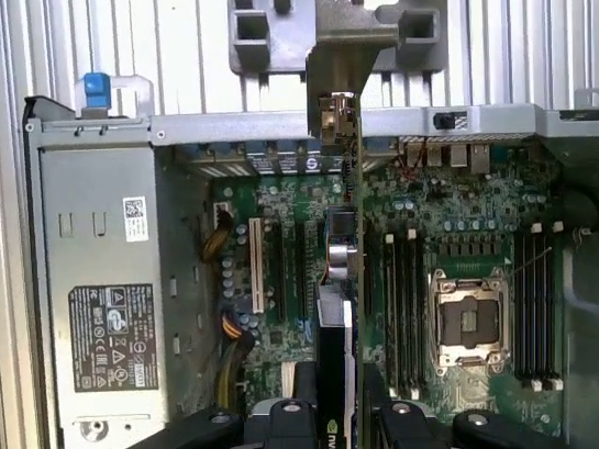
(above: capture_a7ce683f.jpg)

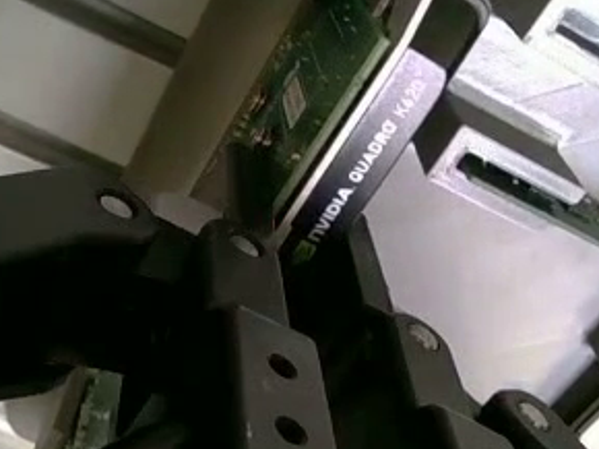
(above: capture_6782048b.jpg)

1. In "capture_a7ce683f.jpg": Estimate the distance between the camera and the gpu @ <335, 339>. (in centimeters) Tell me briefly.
Looks like 13.7 centimeters.
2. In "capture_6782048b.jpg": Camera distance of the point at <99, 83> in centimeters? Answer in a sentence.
It's roughly 20.3 centimeters from the lens.
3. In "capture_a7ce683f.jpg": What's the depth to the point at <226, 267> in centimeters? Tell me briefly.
39.6 centimeters.
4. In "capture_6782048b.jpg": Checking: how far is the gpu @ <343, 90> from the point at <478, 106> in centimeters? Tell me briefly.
Approximately 7.3 centimeters.
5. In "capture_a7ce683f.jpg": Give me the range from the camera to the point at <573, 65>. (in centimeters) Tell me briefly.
Roughly 41.6 centimeters.
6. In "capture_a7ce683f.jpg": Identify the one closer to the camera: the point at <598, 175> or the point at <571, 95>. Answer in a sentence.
That's the point at <598, 175>.
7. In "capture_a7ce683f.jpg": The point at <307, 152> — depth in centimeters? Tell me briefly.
Looks like 29.3 centimeters.
